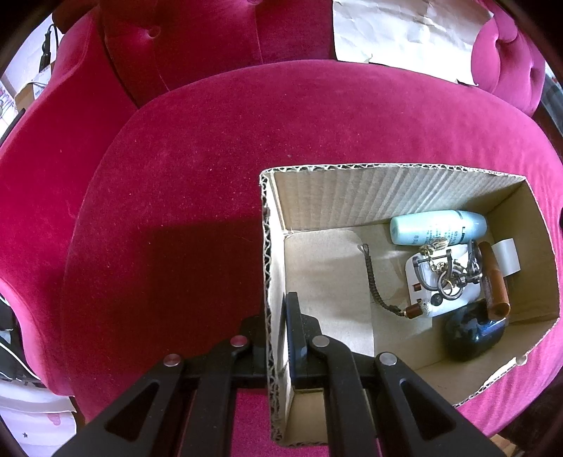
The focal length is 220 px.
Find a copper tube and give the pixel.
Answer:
(494, 284)

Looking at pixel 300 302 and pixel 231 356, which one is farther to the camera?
pixel 300 302

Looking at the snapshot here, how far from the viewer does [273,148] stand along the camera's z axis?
184 mm

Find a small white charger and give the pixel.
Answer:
(507, 255)

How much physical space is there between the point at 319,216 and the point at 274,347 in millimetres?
84

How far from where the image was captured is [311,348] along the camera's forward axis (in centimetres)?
7.3

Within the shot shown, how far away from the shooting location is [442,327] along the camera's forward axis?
0.112 meters

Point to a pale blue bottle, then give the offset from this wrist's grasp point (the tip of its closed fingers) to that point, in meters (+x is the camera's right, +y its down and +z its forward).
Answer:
[438, 226], offset (0.109, -0.046, -0.014)

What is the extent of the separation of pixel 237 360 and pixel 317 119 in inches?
8.45

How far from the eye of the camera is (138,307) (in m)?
0.149

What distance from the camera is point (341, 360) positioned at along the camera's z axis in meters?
0.065

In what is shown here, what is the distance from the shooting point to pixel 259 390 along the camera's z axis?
120 millimetres

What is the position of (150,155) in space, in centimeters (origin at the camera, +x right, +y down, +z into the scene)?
(-15.2, -10.6, 21.1)

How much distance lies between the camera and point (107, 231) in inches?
7.16

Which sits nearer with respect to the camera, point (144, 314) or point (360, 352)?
point (360, 352)

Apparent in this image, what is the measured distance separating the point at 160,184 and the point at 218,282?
124 millimetres

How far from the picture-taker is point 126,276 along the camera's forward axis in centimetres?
16.0

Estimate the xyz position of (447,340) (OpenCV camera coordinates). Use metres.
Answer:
(0.122, 0.070, 0.108)

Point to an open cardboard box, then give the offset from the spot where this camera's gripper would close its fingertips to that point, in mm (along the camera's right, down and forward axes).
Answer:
(369,190), offset (49, -63, -25)

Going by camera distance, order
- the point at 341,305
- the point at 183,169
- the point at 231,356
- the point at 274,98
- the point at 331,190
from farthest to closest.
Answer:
1. the point at 274,98
2. the point at 183,169
3. the point at 341,305
4. the point at 331,190
5. the point at 231,356

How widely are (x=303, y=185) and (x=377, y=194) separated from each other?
44mm
